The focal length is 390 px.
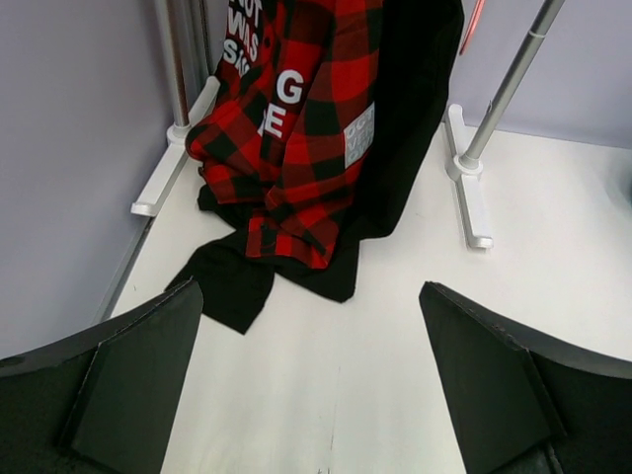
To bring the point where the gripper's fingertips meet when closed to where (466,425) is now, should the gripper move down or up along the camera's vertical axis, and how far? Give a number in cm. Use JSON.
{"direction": "down", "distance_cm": 3.3}

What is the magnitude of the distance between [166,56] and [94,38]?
0.429 feet

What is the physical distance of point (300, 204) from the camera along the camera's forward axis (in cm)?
49.8

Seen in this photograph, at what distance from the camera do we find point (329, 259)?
51.9 centimetres

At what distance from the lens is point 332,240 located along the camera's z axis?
0.530m

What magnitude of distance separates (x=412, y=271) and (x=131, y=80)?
0.471 metres

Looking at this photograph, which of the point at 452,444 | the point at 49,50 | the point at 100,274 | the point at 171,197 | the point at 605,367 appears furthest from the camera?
the point at 171,197

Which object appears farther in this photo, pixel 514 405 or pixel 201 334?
pixel 201 334

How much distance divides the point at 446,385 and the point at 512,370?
45mm

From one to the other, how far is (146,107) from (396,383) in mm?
521

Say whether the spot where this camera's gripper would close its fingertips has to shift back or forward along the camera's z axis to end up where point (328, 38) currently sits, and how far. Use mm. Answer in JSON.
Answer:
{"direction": "forward", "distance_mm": 233}

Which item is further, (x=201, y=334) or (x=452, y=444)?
(x=201, y=334)

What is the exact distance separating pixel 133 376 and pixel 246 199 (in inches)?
18.05

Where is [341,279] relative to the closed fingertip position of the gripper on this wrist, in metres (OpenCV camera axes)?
(0.033, 0.033, 0.361)

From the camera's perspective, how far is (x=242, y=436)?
0.405 m

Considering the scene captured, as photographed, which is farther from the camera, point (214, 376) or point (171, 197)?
point (171, 197)

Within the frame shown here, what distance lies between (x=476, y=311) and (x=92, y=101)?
0.485m

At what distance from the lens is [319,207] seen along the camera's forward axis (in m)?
0.535

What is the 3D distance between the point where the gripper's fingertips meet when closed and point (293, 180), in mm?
309

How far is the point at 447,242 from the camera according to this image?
599 millimetres

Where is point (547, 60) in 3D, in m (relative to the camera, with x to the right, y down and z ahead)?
(0.431, -0.337, 0.713)

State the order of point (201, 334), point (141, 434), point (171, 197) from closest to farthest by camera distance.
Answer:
point (141, 434)
point (201, 334)
point (171, 197)

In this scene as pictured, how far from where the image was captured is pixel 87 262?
0.480 meters

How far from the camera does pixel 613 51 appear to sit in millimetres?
691

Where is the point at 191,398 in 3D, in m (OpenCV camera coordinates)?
(-0.140, 0.175, 0.423)

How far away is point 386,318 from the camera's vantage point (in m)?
0.507

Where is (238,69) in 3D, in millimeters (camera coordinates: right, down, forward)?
(-130, -280, 628)
